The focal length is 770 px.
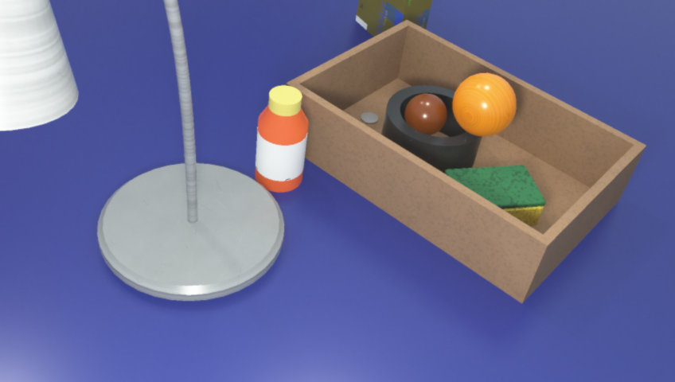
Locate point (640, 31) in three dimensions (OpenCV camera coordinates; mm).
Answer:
(430, -226, 1086)

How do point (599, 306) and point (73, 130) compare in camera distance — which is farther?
point (73, 130)

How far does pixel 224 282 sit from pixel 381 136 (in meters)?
0.20

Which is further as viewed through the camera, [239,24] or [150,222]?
[239,24]

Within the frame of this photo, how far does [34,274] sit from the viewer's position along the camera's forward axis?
25.32 inches

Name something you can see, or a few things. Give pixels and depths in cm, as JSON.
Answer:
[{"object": "bottle", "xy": [281, 141], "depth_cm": 70.9}, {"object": "ball", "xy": [426, 114], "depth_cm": 75.7}, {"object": "coin", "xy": [369, 118], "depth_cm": 85.1}]

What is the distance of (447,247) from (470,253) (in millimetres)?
26

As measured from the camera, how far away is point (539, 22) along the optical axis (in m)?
1.07

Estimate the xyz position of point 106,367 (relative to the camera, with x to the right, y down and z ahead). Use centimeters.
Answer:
(-17.7, 13.5, 58.5)

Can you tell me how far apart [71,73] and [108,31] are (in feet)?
1.74

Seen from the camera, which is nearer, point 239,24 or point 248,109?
point 248,109

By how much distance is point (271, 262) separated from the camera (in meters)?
0.67

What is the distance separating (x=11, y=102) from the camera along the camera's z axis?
0.39 m

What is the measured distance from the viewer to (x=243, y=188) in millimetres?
724

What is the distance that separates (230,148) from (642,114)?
0.50m

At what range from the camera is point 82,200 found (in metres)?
0.71

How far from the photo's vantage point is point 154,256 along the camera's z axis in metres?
0.65

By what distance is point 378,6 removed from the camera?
96.1 centimetres
